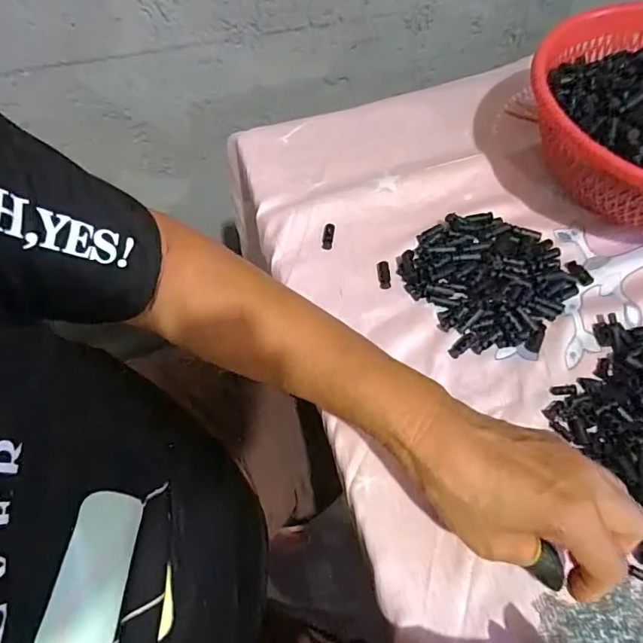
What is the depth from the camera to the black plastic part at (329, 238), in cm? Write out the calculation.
Opposite edges: (330, 223), (326, 250)
Real size parallel to the image plane ≈ 2.5 cm
Apparent size = √((330 − 326)² + (250 − 223)²) = 27 px
Focal length ≈ 470 px
Depth = focal length × real size ÷ apparent size = 470 × 2.5 ÷ 27 = 43.5 cm
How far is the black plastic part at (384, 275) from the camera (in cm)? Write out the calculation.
Opposite edges: (382, 261), (386, 289)
Real size parallel to the image plane ≈ 2.5 cm
Apparent size = √((386 − 382)² + (289 − 261)²) = 28 px
Depth = focal length × real size ÷ apparent size = 470 × 2.5 ÷ 28 = 42.0 cm
